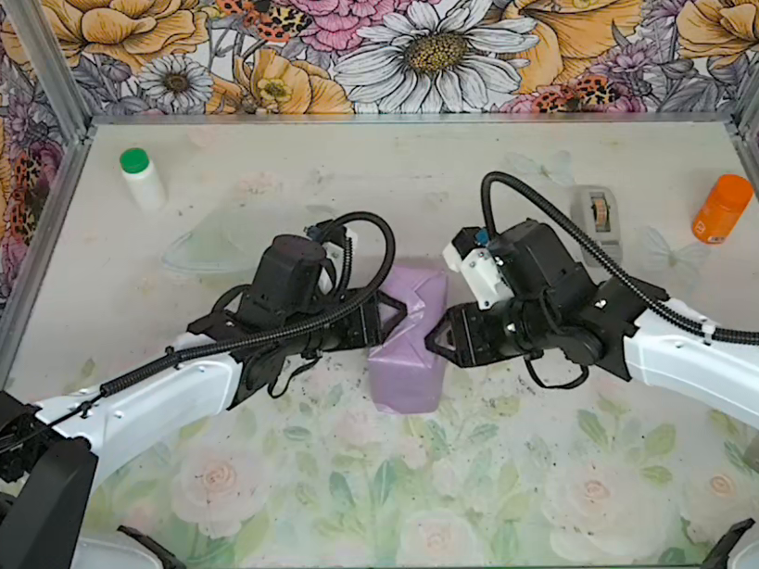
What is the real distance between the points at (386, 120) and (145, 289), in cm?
52.1
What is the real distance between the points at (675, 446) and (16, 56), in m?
1.10
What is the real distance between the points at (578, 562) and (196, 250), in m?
0.66
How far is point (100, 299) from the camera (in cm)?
101.6
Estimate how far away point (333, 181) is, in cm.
116.5
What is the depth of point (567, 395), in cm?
92.7
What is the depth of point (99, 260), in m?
1.06
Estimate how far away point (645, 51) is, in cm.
119.1
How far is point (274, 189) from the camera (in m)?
1.15
